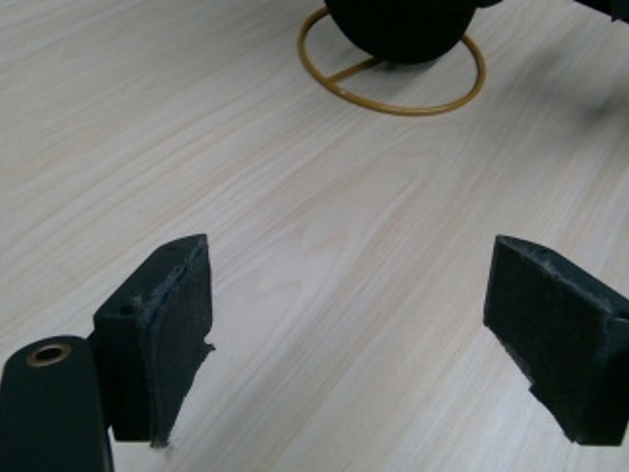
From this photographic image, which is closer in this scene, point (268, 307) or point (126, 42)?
point (268, 307)

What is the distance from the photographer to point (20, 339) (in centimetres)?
20.2

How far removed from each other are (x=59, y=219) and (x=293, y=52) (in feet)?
0.734

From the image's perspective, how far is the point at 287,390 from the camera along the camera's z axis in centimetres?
20.2

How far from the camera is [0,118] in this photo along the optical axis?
28.0 centimetres

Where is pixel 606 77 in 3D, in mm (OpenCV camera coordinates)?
(262, -142, 380)

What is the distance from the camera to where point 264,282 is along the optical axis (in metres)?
0.233

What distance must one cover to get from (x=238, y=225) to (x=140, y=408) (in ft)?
0.611

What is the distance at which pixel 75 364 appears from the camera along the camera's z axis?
0.062 meters

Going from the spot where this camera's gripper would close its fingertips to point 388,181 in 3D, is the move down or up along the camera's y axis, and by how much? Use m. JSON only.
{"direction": "up", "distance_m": 0.043}

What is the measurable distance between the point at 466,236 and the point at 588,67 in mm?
250

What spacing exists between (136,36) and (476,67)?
0.944 feet

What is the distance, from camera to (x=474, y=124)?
1.067 feet

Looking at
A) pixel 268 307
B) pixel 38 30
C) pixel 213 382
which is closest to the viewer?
pixel 213 382

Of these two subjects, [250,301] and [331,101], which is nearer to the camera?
[250,301]

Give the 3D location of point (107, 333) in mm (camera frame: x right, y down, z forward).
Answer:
(-33, 15, 67)

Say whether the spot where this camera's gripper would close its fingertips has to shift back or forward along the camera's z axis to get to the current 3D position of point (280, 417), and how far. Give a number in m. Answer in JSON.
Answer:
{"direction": "forward", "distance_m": 0.081}

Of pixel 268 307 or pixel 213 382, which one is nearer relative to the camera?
pixel 213 382

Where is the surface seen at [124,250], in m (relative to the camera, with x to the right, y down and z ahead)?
(-0.105, 0.008, 0.235)

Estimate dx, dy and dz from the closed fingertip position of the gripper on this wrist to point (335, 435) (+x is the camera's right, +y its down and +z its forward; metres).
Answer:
(0.000, 0.083, 0.079)

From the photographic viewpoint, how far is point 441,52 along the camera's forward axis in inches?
13.52

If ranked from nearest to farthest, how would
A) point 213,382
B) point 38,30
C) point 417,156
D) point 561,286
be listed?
point 561,286, point 213,382, point 417,156, point 38,30

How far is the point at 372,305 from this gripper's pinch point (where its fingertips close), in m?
0.123

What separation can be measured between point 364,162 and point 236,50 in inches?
6.01

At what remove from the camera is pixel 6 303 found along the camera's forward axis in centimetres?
21.1

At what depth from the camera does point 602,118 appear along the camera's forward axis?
13.62 inches

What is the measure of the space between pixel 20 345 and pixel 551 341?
0.223m
